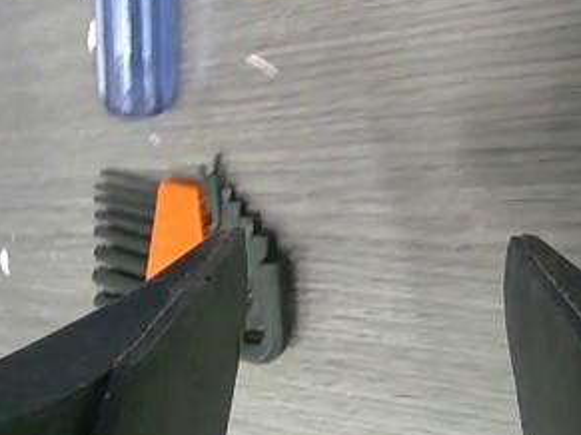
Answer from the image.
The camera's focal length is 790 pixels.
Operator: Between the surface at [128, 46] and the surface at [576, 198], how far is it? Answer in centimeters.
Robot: 12.3 cm
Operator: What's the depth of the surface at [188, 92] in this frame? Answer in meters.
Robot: 0.222 m
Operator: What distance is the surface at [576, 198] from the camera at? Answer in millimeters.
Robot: 158 mm
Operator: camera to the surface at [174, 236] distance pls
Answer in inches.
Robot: 9.1 in
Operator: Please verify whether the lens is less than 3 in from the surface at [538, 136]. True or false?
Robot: False
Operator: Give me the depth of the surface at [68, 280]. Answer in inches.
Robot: 11.1 in
